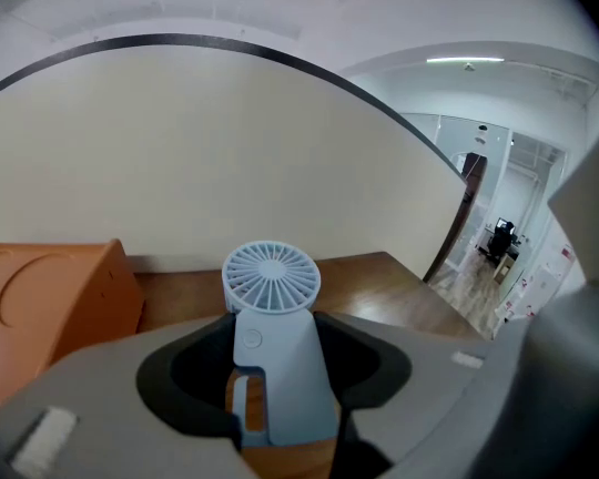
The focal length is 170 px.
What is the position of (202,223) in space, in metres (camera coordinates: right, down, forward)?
(-0.108, -0.018, 0.167)

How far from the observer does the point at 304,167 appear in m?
0.193

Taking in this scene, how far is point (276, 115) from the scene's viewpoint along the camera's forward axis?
0.491 ft

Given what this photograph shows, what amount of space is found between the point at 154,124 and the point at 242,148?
0.089m

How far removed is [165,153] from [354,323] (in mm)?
201

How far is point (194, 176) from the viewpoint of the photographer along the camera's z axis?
5.57 inches

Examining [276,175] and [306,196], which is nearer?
[276,175]

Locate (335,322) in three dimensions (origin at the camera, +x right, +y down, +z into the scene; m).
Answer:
(0.020, 0.044, 0.085)

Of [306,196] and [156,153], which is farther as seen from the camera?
[306,196]

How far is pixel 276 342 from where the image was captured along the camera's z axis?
8.1 cm

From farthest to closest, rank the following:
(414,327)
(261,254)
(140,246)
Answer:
(414,327)
(140,246)
(261,254)

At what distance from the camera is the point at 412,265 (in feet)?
1.747

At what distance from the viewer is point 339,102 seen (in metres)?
0.171

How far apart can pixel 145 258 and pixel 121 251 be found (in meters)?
0.062

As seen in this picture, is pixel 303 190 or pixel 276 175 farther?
pixel 303 190

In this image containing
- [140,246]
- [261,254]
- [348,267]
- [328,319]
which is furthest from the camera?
[348,267]

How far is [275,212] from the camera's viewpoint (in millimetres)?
204

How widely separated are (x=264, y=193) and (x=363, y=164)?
15.4 centimetres

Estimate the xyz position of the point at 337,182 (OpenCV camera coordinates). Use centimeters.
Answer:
(5.4, -7.9, 22.5)

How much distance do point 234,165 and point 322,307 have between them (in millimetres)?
188

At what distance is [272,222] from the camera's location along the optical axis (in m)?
0.208

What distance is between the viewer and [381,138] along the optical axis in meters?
0.224

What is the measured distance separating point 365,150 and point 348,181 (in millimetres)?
53
